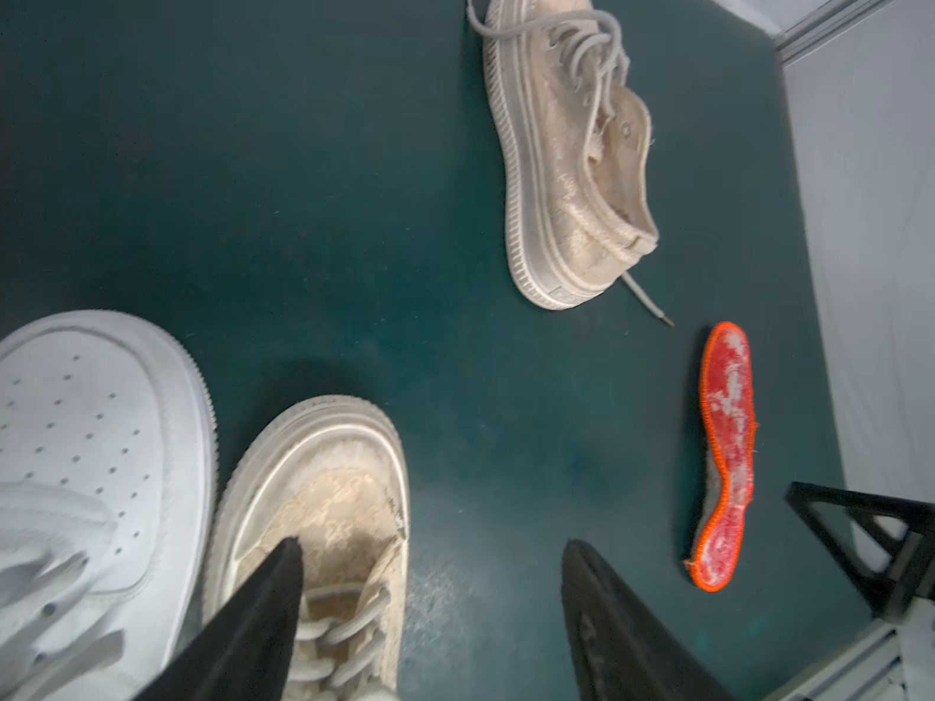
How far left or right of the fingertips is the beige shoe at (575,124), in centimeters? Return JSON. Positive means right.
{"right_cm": 9.0}
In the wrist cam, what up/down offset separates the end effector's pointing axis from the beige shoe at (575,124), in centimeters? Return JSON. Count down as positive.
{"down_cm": -9.3}
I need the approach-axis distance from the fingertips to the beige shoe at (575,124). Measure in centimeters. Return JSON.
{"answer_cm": 22.6}
